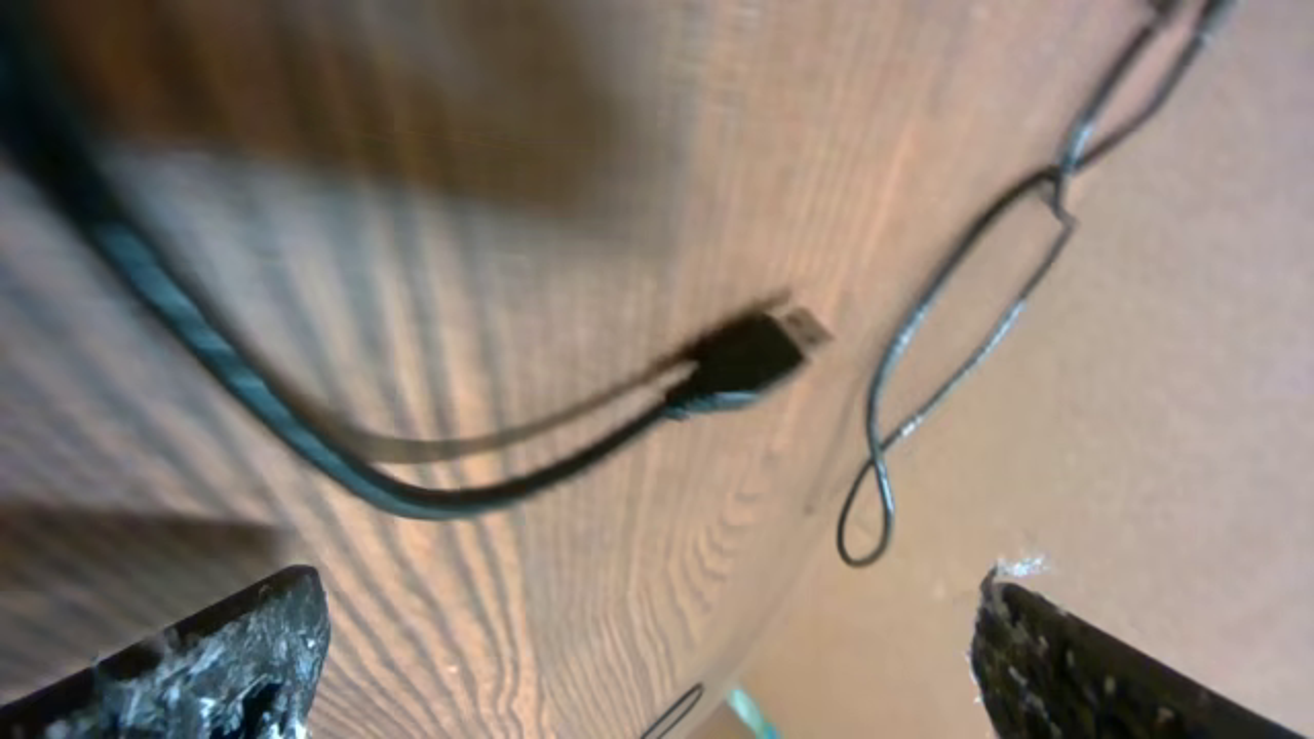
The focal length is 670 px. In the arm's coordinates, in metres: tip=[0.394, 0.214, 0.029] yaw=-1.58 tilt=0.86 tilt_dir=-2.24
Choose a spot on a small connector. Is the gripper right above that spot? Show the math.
Small connector: pixel (750, 352)
Going straight down, the gripper lands at: (487, 419)
Gap right in the image ≈ 0.060 m
Gap up in the image ≈ -0.025 m (as if seen from straight overhead; perspective puts the point's pixel above the landing spot)
Image right, in the arm's axes = (cos(yaw), sin(yaw)) = (cos(-1.58), sin(-1.58)) = (-0.009, -1.000)
Image up, in the arm's axes = (-sin(yaw), cos(yaw)) = (1.000, -0.009)
Move = gap right × image right + gap up × image up = 0.060 × (-0.009, -1.000) + (-0.025) × (1.000, -0.009) = (-0.026, -0.060) m
New position = tip + move = (0.394, 0.214) + (-0.026, -0.060) = (0.368, 0.154) m
Length of the move = √((-0.026)² + (-0.060)²) = 0.065 m
Lined up (within 0.02 m)? 0.065 ≥ 0.02, so no
